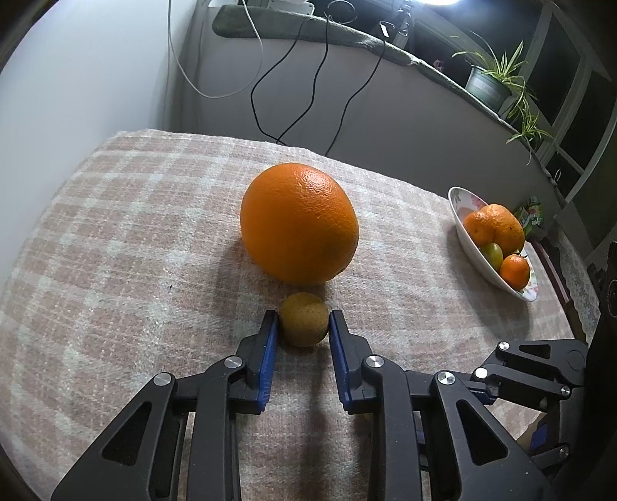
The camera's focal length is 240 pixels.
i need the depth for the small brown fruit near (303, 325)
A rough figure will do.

11 cm.

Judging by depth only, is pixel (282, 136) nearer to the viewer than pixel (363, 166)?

Yes.

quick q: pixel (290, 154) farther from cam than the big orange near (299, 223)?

Yes.

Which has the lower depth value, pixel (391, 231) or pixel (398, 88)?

Pixel (391, 231).

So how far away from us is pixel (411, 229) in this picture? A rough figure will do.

22 cm.

